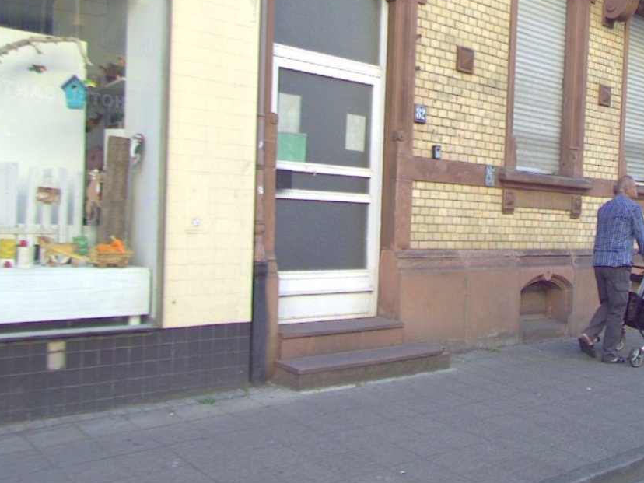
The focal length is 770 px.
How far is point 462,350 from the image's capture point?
23.6 feet

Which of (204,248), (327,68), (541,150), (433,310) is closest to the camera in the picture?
(204,248)

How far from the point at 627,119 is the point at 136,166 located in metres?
6.56

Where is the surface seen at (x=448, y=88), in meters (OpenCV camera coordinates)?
(1.19, -1.38, 7.14)

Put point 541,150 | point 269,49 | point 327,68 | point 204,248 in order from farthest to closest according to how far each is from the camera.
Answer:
point 541,150, point 327,68, point 269,49, point 204,248

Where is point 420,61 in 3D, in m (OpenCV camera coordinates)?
(0.90, -1.57, 6.94)

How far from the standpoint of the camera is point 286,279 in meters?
6.39

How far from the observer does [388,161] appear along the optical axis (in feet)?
22.7

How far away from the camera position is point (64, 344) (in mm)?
4896

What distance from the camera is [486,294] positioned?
7466 mm

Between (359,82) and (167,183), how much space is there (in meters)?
2.36

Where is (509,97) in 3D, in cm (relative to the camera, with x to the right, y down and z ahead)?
(189, -140, 766)

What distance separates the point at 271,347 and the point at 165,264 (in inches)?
45.3

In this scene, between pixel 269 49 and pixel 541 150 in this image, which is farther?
pixel 541 150

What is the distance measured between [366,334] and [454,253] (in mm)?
1356

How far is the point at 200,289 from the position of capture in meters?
5.45

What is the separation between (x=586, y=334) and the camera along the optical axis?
7.26 metres

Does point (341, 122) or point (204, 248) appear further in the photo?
point (341, 122)

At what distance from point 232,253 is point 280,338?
31.3 inches

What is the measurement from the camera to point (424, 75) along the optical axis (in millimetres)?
6950

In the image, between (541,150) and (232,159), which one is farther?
(541,150)

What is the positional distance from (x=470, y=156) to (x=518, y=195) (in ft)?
2.74

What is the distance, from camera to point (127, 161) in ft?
17.4
